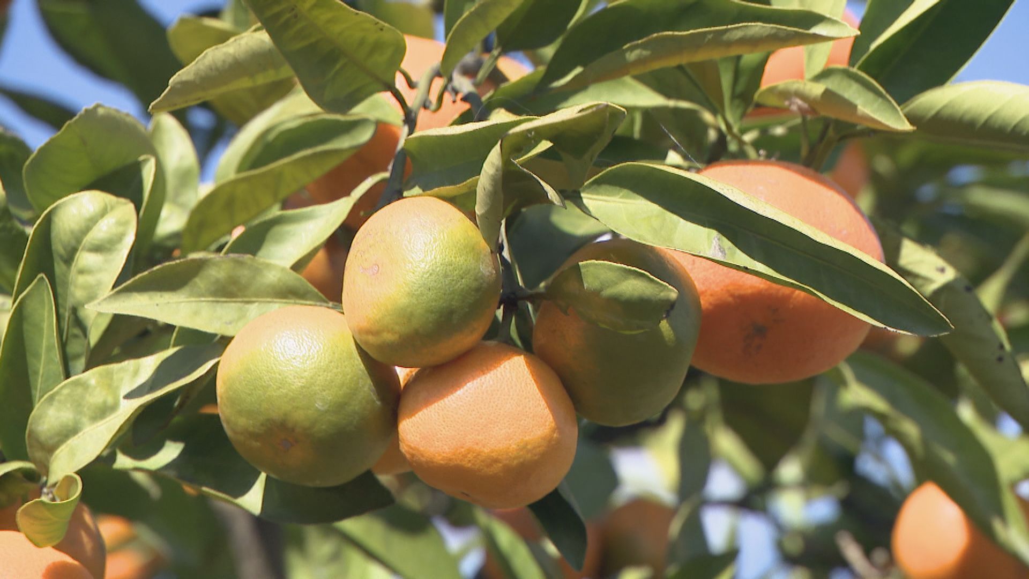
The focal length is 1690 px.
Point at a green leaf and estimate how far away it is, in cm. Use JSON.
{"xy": [754, 243], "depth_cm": 44.6}
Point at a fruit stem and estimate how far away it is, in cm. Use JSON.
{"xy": [404, 133], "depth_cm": 51.1}
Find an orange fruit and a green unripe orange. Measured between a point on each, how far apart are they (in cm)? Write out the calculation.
Orange fruit: at (391, 134), depth ≈ 56.1 cm
Green unripe orange: at (306, 396), depth ≈ 44.1 cm
Gap across the image ≈ 8.1 cm
Depth gap = 56.1 - 44.1 = 12.0 cm
Total distance = sqrt(gap across the image^2 + depth gap^2) = sqrt(8.1^2 + 12.0^2) = 14.5 cm
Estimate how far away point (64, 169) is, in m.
0.54
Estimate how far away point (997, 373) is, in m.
0.56
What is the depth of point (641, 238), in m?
0.45
